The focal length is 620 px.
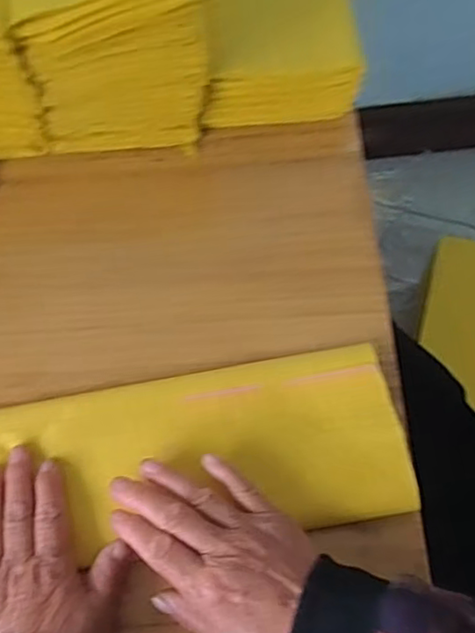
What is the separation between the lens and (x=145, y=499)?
0.362 m

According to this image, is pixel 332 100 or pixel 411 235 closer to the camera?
pixel 332 100

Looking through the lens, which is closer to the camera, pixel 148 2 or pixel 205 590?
pixel 205 590

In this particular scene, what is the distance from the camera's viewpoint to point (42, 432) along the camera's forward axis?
0.408 meters

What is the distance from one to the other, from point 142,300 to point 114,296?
2.1cm

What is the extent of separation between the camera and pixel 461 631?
29.7 cm

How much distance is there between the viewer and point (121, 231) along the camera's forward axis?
0.486 metres

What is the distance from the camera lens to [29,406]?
419mm

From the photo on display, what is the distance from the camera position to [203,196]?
1.662ft

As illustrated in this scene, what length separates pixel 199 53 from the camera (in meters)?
0.452

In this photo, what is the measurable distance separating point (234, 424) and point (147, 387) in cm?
6.9

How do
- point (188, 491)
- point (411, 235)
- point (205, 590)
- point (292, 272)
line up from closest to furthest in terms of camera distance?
1. point (205, 590)
2. point (188, 491)
3. point (292, 272)
4. point (411, 235)

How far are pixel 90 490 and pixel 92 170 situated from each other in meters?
0.261

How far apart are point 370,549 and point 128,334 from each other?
22.3 centimetres

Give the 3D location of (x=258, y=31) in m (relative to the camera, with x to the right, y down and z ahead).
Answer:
(0.013, -0.209, 0.501)

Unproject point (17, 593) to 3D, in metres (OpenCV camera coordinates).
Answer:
(-0.130, 0.164, 0.338)

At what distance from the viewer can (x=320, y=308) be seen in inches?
18.12

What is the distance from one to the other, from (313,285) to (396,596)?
232 mm

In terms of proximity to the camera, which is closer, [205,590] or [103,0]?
[205,590]

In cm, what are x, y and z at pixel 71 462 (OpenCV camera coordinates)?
(-11.2, 9.9, 39.9)

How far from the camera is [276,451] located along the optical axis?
1.311 feet

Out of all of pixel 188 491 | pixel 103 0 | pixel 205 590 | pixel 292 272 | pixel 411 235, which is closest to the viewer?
pixel 205 590

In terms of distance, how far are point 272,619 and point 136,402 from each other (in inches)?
6.77
